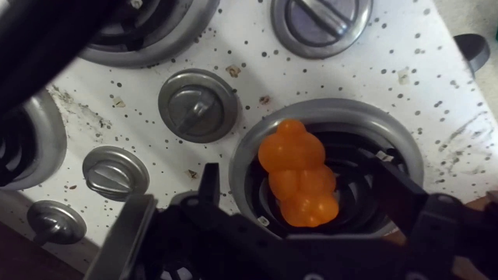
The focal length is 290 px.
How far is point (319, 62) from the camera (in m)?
0.173
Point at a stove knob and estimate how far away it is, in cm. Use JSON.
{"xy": [319, 25], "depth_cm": 16.0}
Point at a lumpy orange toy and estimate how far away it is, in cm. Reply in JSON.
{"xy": [291, 153], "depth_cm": 15.8}
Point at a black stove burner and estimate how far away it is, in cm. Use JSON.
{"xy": [18, 139], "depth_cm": 21.1}
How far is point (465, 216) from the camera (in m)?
0.106
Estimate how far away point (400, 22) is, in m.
0.158
